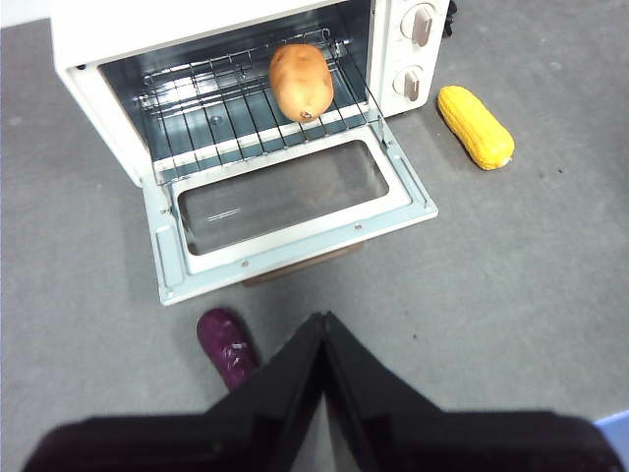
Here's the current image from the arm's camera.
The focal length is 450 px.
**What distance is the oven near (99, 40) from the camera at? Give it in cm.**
Around 36.5 cm.

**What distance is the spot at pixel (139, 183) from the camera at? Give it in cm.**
Around 51.0 cm.

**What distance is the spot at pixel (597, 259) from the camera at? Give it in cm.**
Around 47.9 cm.

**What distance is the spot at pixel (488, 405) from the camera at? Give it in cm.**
Around 41.6 cm.

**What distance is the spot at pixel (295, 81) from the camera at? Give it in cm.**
Around 44.3 cm.

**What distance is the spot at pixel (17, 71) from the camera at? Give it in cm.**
Around 66.3 cm.

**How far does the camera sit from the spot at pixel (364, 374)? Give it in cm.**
Around 9.2 cm.

